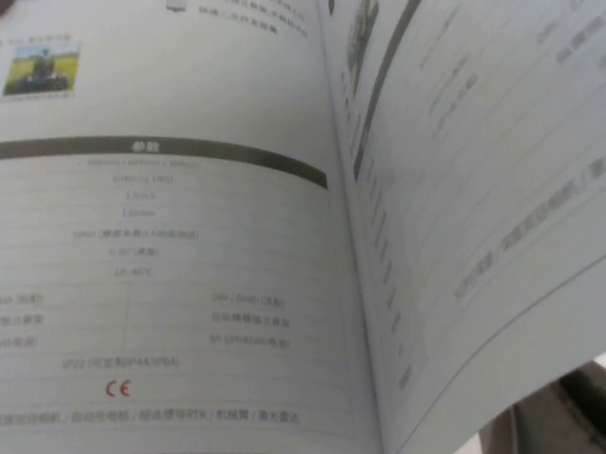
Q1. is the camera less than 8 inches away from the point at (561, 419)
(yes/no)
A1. yes

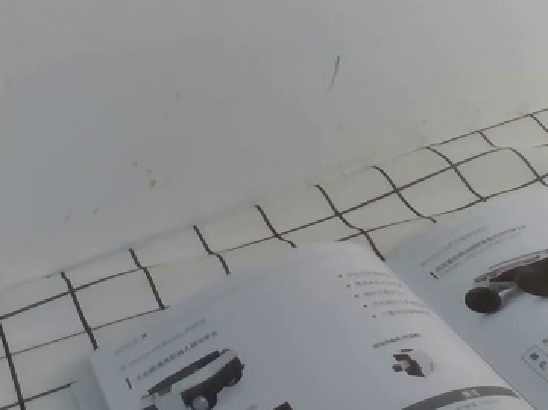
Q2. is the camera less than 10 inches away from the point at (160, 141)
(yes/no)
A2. no

